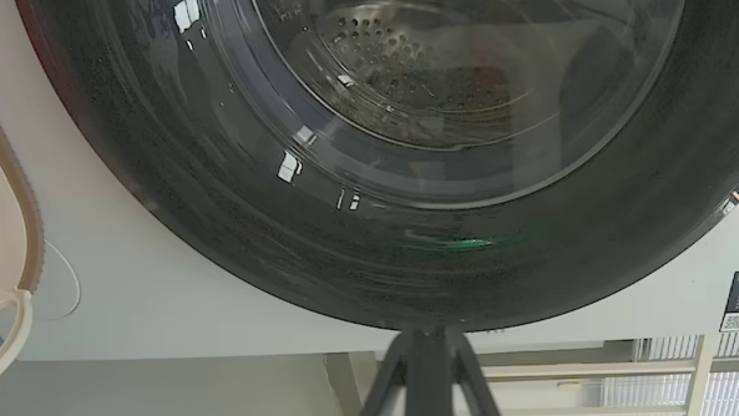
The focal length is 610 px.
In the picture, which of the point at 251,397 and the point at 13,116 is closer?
the point at 13,116

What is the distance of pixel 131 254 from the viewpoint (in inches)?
20.39

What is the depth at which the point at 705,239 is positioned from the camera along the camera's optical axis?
0.44 meters

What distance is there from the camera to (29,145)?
18.75 inches

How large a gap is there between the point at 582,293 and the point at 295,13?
0.934 feet

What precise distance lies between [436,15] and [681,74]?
0.17 meters

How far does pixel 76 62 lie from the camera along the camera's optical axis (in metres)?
0.40

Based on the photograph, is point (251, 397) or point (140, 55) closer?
point (140, 55)

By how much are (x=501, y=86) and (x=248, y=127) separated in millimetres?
182

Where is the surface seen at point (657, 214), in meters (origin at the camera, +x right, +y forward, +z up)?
(0.193, 0.390, -0.004)

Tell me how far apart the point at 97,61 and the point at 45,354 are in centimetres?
32.7

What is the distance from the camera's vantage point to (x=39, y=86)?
450 mm

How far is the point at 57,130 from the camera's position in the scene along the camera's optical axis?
466 millimetres

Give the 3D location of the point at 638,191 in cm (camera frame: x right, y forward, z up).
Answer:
(18.0, 39.1, 1.1)

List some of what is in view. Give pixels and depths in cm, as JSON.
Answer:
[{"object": "door", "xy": [449, 55], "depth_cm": 44.1}]

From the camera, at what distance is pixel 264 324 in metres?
0.54

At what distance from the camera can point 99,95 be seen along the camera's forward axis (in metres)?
0.41
